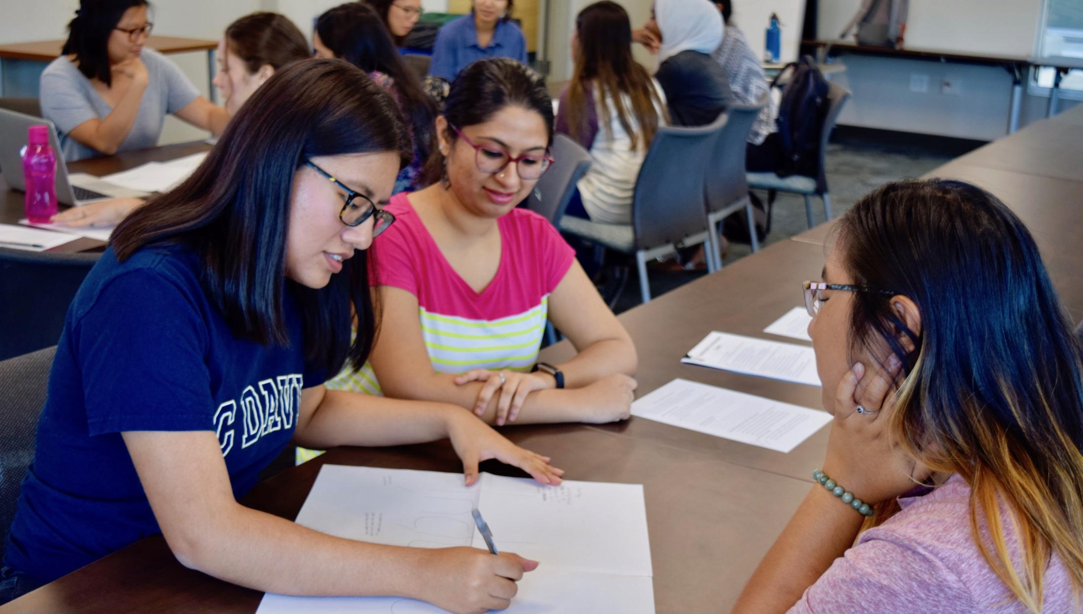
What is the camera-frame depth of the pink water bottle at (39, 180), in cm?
237.3
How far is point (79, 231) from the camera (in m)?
2.336
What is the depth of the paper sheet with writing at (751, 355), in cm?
179.8
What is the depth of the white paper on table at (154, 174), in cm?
289.1
